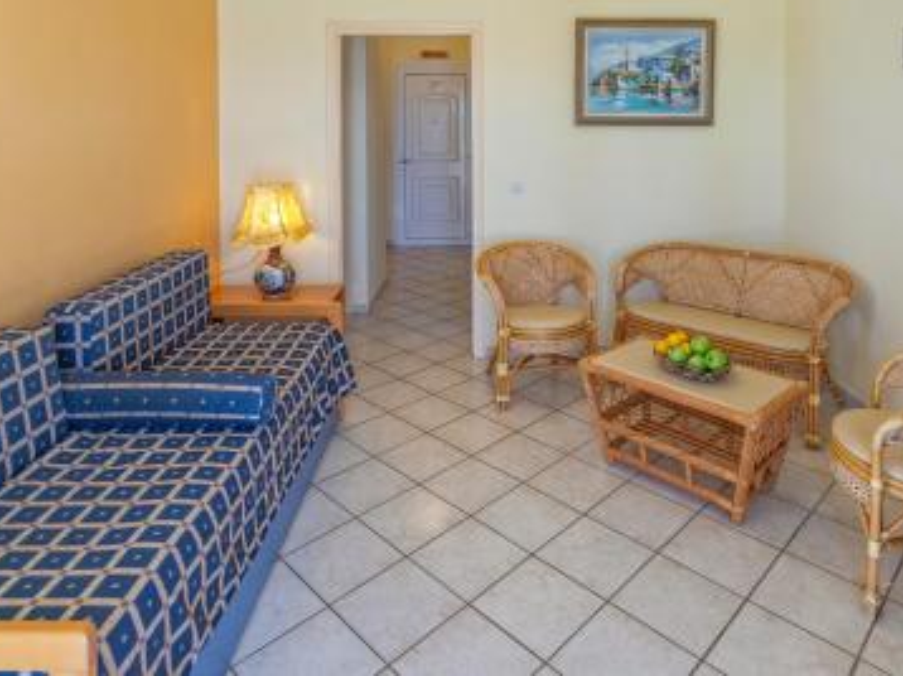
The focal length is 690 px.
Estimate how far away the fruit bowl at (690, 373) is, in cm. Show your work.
Edges: (658, 364), (730, 372)
Actual size ≈ 29.1 cm
Size in the image = √((730 − 658)² + (372 − 364)²) = 72 px
Distance = focal length × actual size ÷ size in the image = 690 × 29.1 ÷ 72 = 278.9 cm
